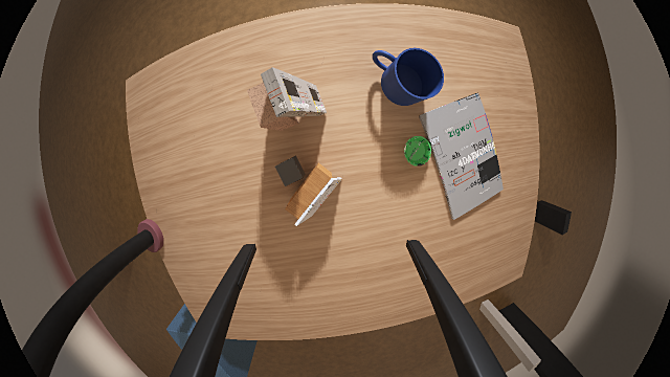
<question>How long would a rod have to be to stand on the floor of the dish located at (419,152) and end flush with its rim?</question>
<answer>1 cm</answer>
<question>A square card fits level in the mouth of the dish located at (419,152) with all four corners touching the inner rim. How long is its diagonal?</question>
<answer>5 cm</answer>
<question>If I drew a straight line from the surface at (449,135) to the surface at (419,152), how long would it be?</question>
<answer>8 cm</answer>
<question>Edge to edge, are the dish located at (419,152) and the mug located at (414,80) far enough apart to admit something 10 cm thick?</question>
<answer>no</answer>
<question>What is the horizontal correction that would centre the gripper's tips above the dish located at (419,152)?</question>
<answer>18 cm</answer>
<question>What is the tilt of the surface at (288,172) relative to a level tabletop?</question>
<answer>0 degrees</answer>
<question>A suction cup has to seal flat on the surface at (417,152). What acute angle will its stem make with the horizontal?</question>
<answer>89 degrees</answer>
